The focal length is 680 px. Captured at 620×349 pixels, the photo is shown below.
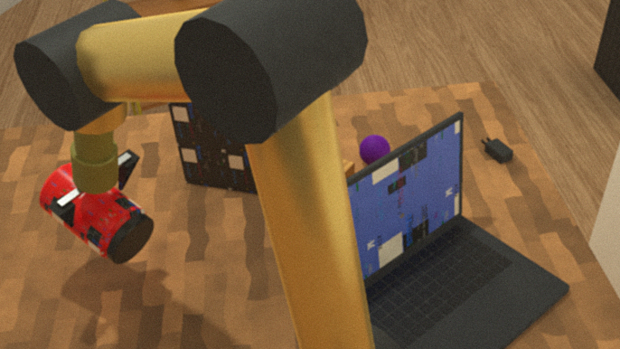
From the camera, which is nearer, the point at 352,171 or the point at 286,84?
the point at 286,84

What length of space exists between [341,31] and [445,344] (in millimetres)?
542

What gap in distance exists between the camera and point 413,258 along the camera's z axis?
3.402 ft

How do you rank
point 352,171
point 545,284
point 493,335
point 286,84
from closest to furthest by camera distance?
point 286,84, point 493,335, point 545,284, point 352,171

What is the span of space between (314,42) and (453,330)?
564 mm

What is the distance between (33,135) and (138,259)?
1.465 ft

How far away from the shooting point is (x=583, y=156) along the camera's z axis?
2593 millimetres

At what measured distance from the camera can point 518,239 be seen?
42.27 inches

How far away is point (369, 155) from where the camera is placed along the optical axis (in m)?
1.20

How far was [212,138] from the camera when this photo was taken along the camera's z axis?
1.14 meters

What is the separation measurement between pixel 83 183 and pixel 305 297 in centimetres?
37.7

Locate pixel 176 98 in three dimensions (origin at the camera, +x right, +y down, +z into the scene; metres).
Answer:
(-0.120, -0.069, 0.616)

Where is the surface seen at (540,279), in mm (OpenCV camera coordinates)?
(339, 155, 991)

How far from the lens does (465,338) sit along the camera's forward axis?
3.014 feet

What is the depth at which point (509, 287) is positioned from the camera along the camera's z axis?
984 millimetres

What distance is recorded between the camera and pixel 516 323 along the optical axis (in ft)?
3.06

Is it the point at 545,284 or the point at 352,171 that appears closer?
the point at 545,284
